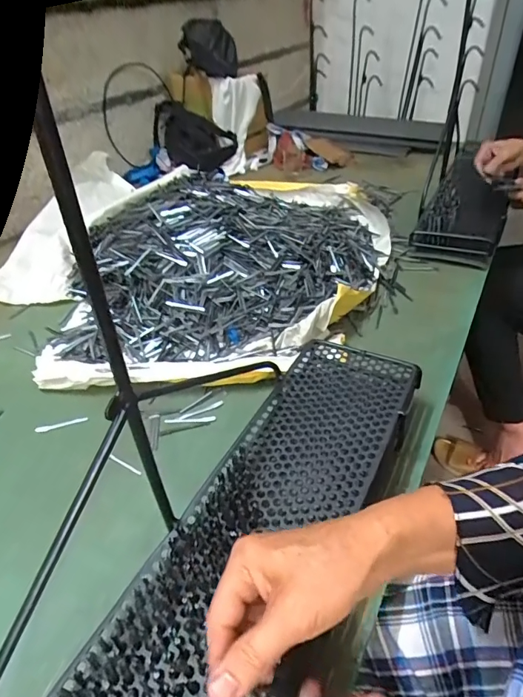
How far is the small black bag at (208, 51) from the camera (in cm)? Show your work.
Endpoints: (178, 46), (236, 46)
Real span ≈ 16.5 cm
Span in the image = 236 − 178 = 58 px
Focal length ≈ 440 px
Distance from the camera = focal length × real span ÷ span in the image = 440 × 16.5 ÷ 58 = 125.2 cm
